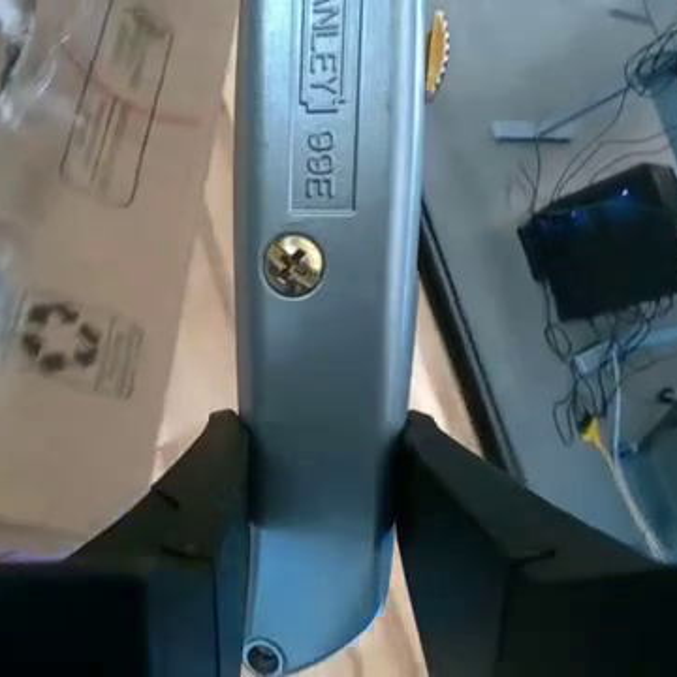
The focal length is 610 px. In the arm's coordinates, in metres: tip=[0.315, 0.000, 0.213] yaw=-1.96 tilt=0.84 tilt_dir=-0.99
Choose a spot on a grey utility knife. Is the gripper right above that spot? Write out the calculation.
Grey utility knife: at (314, 224)
Going straight down, the gripper lands at: (124, 477)
Gap right in the picture ≈ -0.017 m (measured in the arm's xy plane; from this camera angle, the point appears right of the landing spot)
Gap up in the picture ≈ 0.029 m
Picture right, in the arm's axes = (cos(yaw), sin(yaw)) = (cos(-1.96), sin(-1.96)) = (-0.379, -0.925)
Picture up, in the arm's axes = (-sin(yaw), cos(yaw)) = (0.925, -0.379)
Move = gap right × picture right + gap up × picture up = -0.017 × (-0.379, -0.925) + 0.029 × (0.925, -0.379) = (0.033, 0.005) m
Target = tip + move = (0.315, 0.000) + (0.033, 0.005) = (0.348, 0.005) m
Distance to move = √(0.033² + 0.005²) = 0.033 m
Lined up (within 0.02 m)? 0.033 ≥ 0.02, so no
